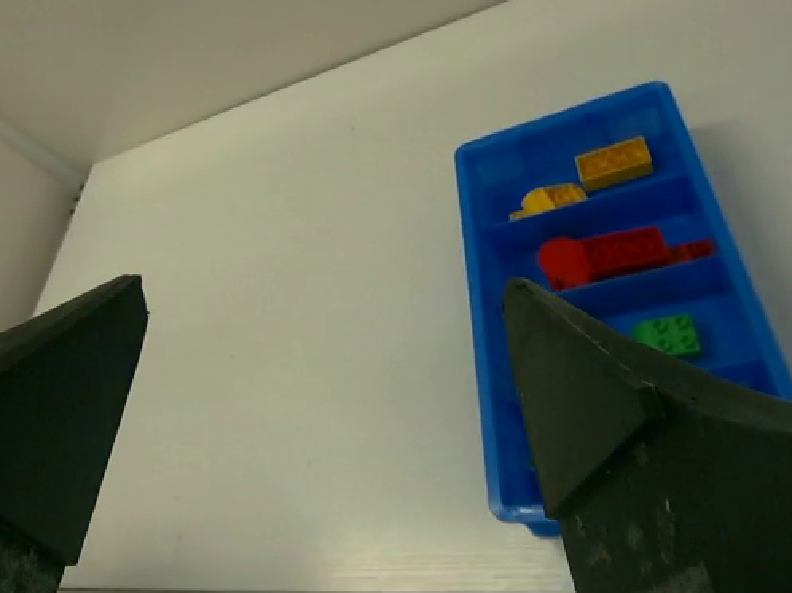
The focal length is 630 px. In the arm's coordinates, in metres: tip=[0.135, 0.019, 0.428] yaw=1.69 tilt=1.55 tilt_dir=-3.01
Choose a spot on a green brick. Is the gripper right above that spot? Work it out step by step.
Green brick: pixel (673, 335)
Spot straight below the gripper: (642, 565)
Error right in the image ≈ 0.069 m
Error up in the image ≈ 0.152 m
Image right, in the arm's axes = (cos(yaw), sin(yaw)) = (cos(1.69), sin(1.69)) = (-0.119, 0.993)
Image up, in the arm's axes = (-sin(yaw), cos(yaw)) = (-0.993, -0.119)
Move = error right × image right + error up × image up = 0.069 × (-0.119, 0.993) + 0.152 × (-0.993, -0.119) = (-0.159, 0.050) m
Goal = tip + move = (0.135, 0.019) + (-0.159, 0.050) = (-0.024, 0.069) m
Length of the move = √((-0.159)² + 0.050²) = 0.167 m
Lined up (within 0.02 m)? 0.167 ≥ 0.02, so no
